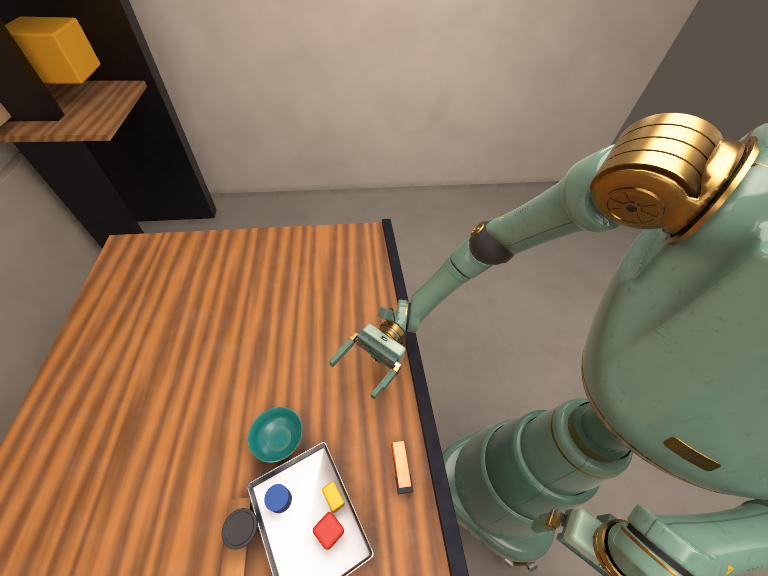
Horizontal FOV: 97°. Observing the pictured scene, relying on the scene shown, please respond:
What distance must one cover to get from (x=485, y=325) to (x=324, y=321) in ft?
4.305

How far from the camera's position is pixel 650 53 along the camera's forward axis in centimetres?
229.7

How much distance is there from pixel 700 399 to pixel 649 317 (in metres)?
0.116

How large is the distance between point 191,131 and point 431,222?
1.787 metres

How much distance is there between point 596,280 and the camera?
2.334 meters

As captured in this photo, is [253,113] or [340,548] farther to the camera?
[253,113]

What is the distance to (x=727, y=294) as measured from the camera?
356 millimetres

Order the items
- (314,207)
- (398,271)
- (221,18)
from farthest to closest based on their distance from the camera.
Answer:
(314,207) > (221,18) > (398,271)

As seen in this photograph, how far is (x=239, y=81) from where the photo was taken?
2103 mm

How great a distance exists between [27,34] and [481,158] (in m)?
2.612

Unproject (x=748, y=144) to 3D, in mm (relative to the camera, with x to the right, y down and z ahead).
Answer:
(366, -144, 340)

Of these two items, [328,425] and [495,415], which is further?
[495,415]

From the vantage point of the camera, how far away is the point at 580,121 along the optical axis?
262.3 cm

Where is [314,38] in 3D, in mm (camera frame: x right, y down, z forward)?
(-406, -1457, 1981)

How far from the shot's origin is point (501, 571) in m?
1.343

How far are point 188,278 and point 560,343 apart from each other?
1940mm

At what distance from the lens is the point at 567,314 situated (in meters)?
2.141

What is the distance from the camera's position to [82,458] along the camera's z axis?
0.763 meters

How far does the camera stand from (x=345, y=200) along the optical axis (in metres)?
2.726

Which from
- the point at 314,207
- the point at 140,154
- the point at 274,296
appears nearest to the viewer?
the point at 274,296

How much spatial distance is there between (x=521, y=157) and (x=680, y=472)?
2.772 m

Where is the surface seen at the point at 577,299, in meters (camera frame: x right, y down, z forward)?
(1.266, 0.075, 2.221)
